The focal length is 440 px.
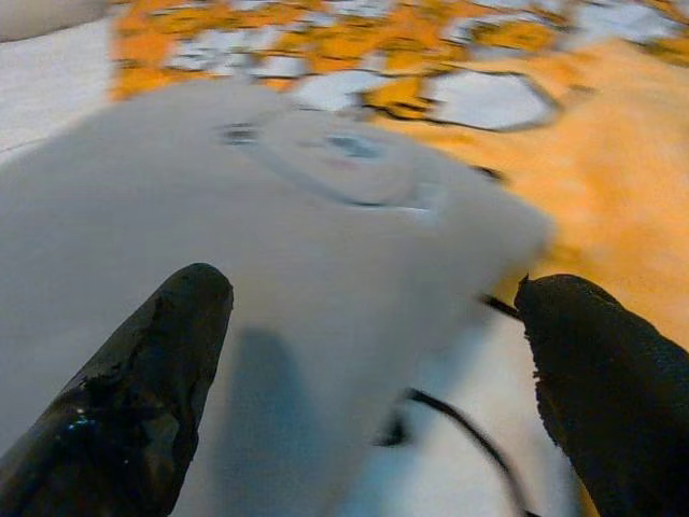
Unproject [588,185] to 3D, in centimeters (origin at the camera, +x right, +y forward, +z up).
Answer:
(14.1, 25.2, 3.9)

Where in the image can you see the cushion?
(270, 248)

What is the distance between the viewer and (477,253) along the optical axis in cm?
16.8

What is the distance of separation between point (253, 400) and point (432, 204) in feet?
0.339

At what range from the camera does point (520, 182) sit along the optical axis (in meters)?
0.279

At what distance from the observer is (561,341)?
3.28 inches

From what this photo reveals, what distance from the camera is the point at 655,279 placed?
0.198 metres

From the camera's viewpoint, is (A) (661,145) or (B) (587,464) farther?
(A) (661,145)

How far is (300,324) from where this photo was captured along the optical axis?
12.4 centimetres

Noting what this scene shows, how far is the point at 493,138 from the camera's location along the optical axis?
0.324 m

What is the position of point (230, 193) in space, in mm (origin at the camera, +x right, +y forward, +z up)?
(-42, 158, 22)

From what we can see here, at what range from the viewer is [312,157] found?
176 millimetres

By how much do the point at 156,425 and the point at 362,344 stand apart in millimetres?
70

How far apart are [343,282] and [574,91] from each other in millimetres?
332

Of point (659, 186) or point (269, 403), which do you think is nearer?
point (269, 403)

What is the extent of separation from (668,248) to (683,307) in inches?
1.23

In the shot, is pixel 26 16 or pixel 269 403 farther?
pixel 26 16

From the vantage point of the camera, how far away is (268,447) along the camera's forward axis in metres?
0.103
